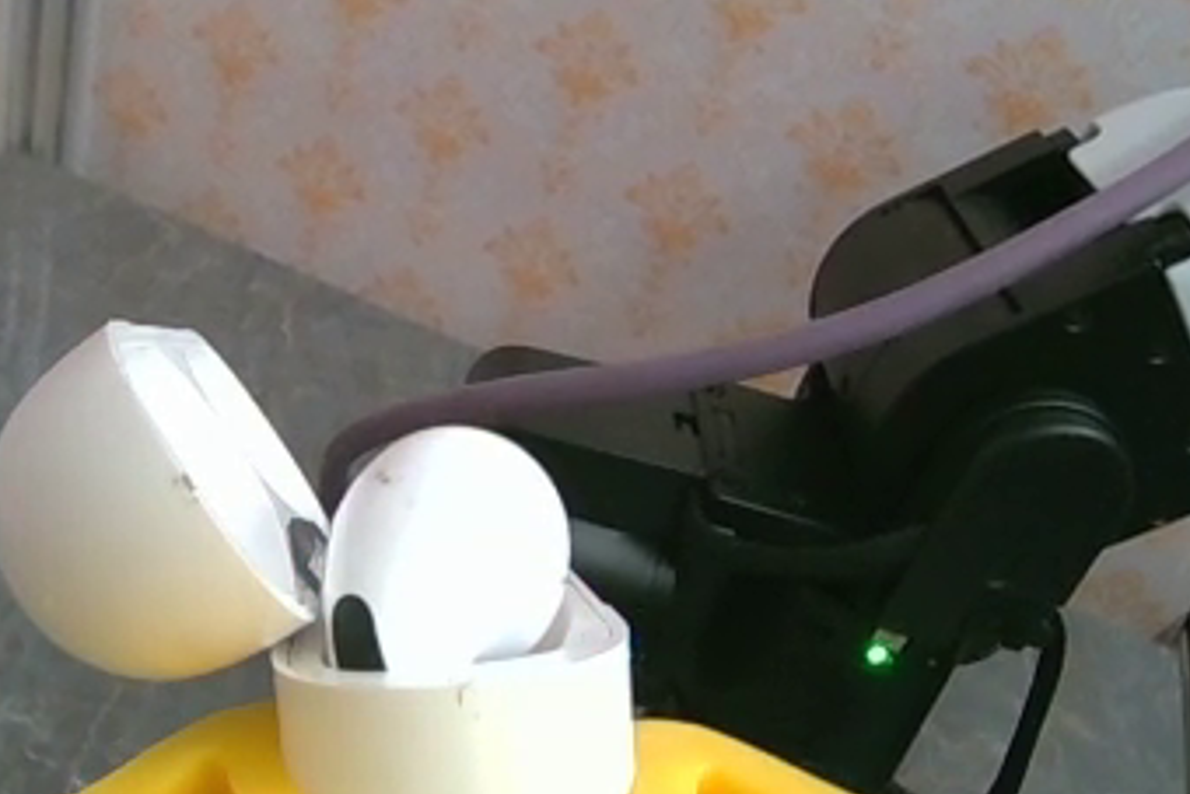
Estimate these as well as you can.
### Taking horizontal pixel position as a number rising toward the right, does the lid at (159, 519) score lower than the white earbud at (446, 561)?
yes

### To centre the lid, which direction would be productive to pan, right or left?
left

